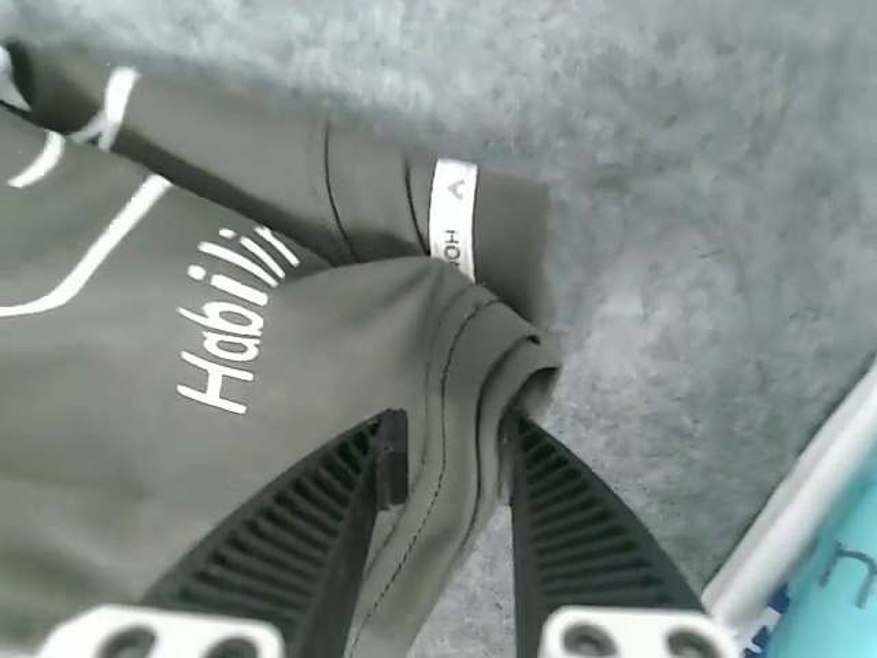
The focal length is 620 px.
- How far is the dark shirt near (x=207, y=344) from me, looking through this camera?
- roughly 14.9 centimetres
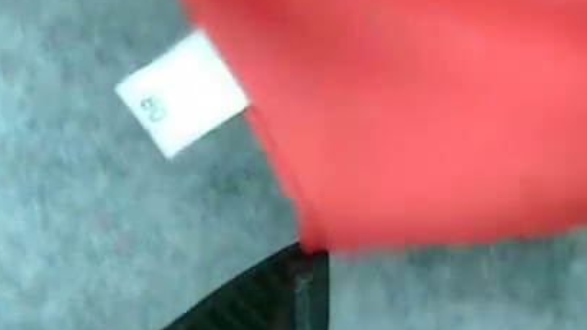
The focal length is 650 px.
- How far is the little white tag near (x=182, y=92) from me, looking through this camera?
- roughly 13.4 centimetres
